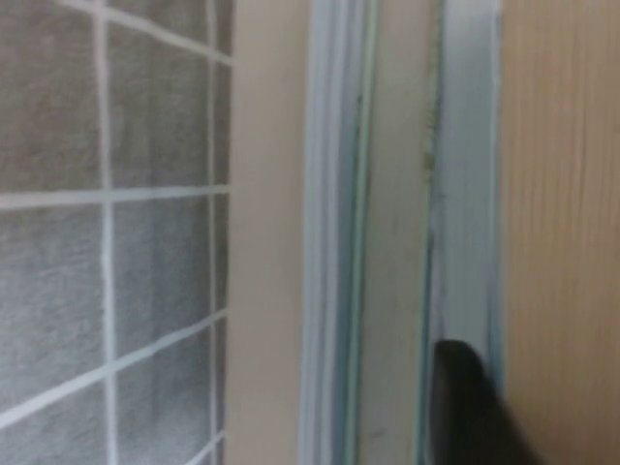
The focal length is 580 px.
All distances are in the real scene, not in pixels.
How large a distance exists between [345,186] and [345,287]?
30mm

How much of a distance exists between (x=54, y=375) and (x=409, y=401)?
9.8cm

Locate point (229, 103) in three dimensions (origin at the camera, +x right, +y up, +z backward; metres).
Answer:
(-0.024, 0.043, -0.183)

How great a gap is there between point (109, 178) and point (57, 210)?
0.063 ft

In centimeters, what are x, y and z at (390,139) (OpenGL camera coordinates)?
(2.5, 3.0, -17.1)

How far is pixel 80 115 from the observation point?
4.94 inches

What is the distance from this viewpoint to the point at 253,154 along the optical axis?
18.4 cm

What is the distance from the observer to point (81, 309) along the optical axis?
5.05 inches

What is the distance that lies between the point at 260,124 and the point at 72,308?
0.084m

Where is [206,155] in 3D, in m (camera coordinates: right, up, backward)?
(-0.030, 0.025, -0.174)

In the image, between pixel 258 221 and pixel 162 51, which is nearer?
pixel 162 51

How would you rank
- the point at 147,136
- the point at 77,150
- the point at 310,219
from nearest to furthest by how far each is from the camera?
1. the point at 77,150
2. the point at 147,136
3. the point at 310,219

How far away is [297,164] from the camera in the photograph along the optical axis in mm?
180

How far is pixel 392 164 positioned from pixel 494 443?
10.7 centimetres

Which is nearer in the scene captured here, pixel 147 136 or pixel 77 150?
pixel 77 150

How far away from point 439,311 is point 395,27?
0.270 feet

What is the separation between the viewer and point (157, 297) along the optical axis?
6.09 inches

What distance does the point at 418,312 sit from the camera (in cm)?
17.1

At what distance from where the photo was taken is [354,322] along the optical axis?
17.4cm

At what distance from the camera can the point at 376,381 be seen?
174mm

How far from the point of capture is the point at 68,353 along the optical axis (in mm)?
125

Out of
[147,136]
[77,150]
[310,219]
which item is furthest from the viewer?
[310,219]
